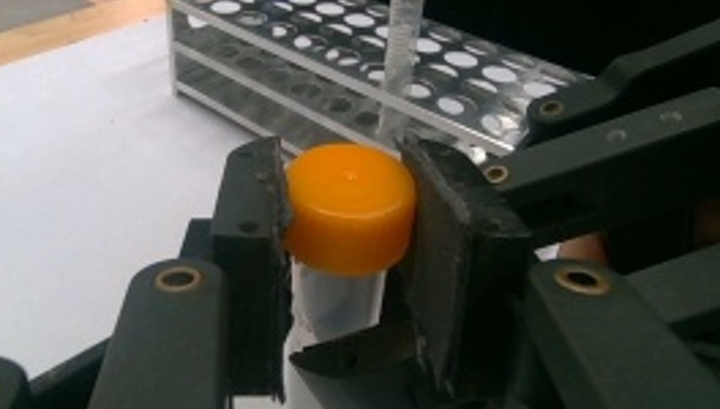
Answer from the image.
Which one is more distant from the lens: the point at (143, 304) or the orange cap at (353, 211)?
The orange cap at (353, 211).

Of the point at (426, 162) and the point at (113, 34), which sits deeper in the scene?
The point at (113, 34).

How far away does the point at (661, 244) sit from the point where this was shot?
14.8 centimetres.

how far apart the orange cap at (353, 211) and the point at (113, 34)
45.1 centimetres.

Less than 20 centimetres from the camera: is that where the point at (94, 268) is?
Nope.

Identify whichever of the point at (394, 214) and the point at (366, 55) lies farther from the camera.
The point at (366, 55).

